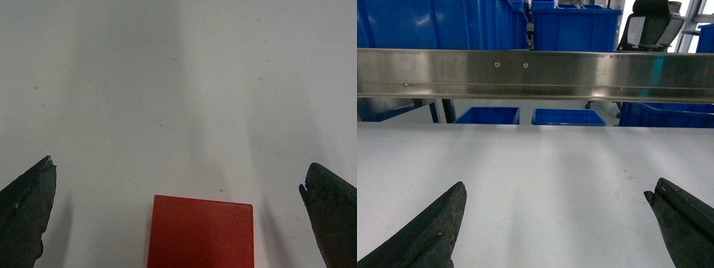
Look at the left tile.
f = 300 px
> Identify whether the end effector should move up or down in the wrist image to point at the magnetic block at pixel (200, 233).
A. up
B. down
B. down
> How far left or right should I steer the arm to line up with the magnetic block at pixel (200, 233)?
0.007 metres right
